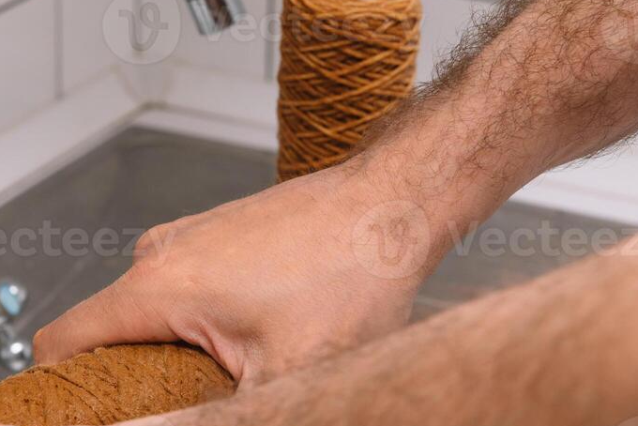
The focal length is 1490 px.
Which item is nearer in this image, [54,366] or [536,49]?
[54,366]

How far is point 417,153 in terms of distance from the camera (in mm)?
656

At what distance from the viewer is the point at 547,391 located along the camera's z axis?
0.38 metres

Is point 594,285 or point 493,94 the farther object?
point 493,94

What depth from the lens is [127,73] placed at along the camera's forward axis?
1.16m

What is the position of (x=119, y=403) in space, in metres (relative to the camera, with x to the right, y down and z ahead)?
(-0.07, 0.07, 0.55)

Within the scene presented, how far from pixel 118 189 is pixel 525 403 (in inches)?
28.0

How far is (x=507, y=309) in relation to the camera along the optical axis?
0.41m

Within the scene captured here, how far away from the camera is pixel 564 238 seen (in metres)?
1.00

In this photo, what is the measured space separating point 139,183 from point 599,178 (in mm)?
325

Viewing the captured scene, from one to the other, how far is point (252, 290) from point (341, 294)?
4 cm

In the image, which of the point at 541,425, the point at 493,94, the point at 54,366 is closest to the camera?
the point at 541,425

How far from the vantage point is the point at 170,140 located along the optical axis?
1.11 meters

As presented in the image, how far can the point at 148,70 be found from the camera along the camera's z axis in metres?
1.16

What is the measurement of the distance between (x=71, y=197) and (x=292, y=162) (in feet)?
0.81

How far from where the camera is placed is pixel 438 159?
2.15 feet

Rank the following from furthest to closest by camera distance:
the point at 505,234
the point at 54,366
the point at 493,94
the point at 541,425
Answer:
1. the point at 505,234
2. the point at 493,94
3. the point at 54,366
4. the point at 541,425

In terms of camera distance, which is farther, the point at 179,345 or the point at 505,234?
the point at 505,234

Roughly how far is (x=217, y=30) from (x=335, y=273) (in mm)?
185

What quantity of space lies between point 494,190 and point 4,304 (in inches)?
11.5

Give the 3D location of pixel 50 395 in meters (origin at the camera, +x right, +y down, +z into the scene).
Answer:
(-0.10, 0.07, 0.54)

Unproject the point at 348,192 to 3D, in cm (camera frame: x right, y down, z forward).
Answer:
(1, -1, 64)

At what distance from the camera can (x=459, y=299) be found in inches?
37.9
